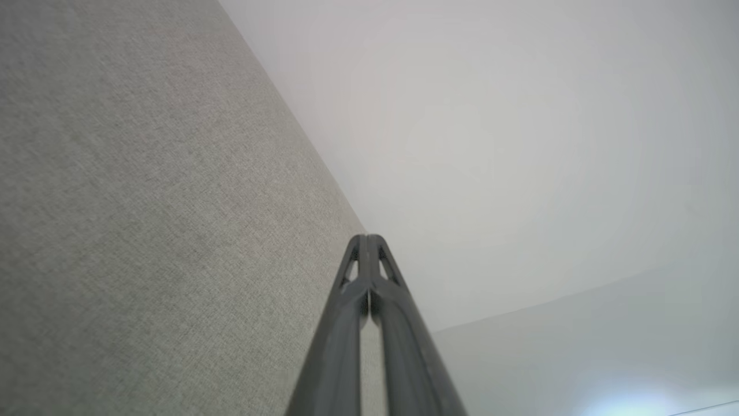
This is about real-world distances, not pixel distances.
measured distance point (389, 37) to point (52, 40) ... 452 mm
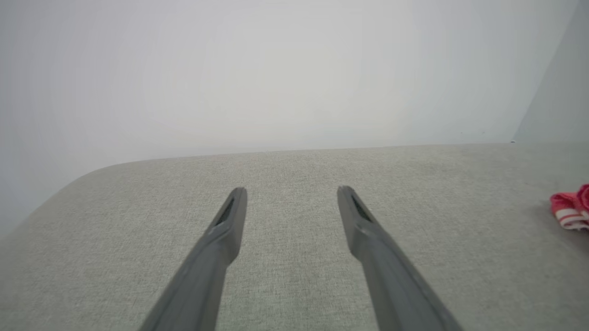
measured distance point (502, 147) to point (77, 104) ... 829 mm
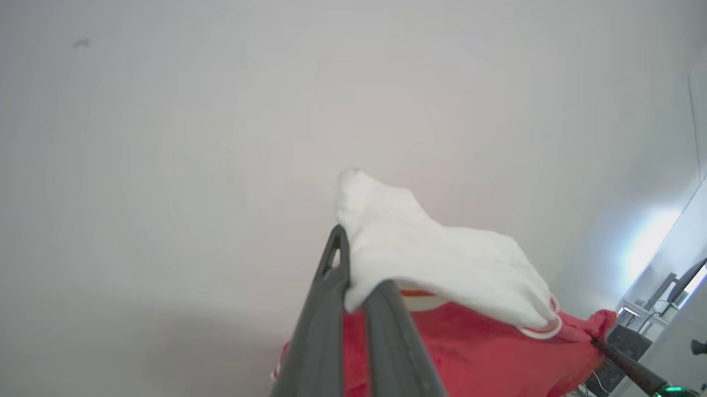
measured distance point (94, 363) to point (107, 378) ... 21 mm
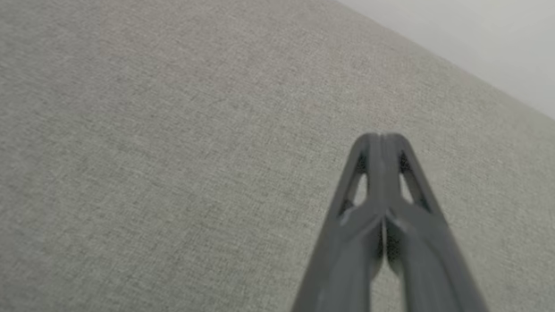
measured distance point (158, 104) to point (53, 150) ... 56 mm
